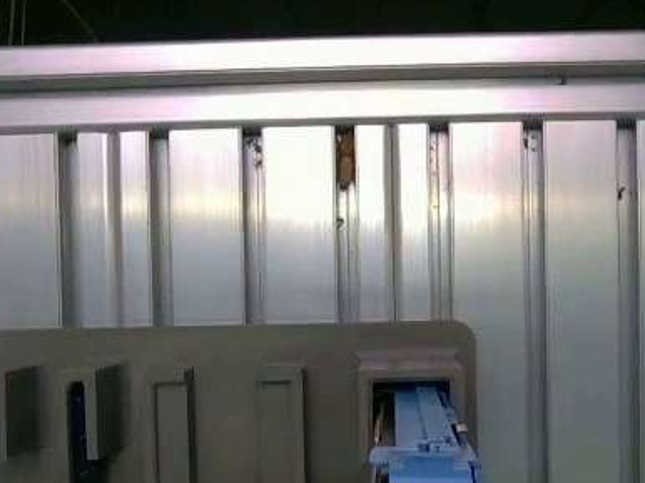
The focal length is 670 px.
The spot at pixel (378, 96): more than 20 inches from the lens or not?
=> No.
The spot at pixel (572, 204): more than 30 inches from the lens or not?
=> No.
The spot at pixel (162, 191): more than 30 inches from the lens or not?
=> No.
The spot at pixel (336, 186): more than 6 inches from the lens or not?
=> Yes.
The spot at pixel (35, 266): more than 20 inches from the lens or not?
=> No.
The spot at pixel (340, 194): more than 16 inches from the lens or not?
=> No.
